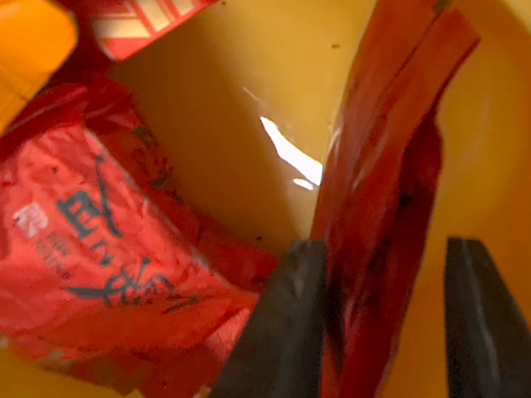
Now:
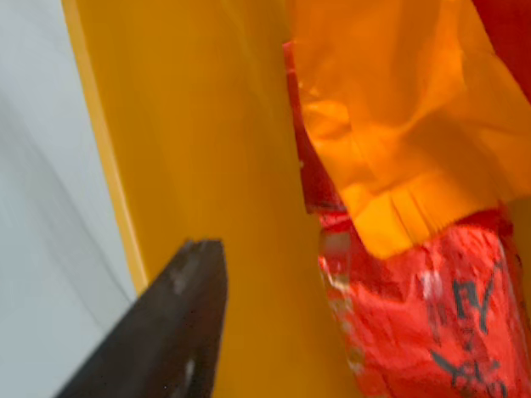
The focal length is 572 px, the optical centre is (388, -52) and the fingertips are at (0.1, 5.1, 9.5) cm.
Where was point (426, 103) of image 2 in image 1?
out of view
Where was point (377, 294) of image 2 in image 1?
out of view
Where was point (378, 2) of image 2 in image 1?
out of view
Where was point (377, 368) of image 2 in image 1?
[24, 333]
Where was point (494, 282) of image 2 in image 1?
[105, 177]
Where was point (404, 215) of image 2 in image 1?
out of view
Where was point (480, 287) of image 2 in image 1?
[93, 191]
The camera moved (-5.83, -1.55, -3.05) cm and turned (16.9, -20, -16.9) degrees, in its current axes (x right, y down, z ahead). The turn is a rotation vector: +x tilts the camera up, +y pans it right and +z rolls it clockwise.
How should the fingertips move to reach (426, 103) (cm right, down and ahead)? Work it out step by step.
In image 1: out of view, so can't triangulate
Depth by eye ≈ 13.7 cm
Right of the camera ≈ 0.9 cm
Down from the camera ≈ 3.5 cm
From the fingertips = (right, down, depth) - fingertips = (0.9, 3.5, 13.7) - (0.1, 5.1, 9.5) = (0.8, -1.6, 4.2) cm
Would closing now pinch that exact spot? no
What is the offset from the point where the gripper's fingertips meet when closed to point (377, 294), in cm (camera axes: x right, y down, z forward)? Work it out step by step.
In image 1: out of view, so can't triangulate
Depth by eye ≈ 15.4 cm
Right of the camera ≈ -0.3 cm
Down from the camera ≈ 8.7 cm
From the fingertips = (right, down, depth) - fingertips = (-0.3, 8.7, 15.4) - (0.1, 5.1, 9.5) = (-0.4, 3.6, 5.9) cm
Would closing now pinch that exact spot? no
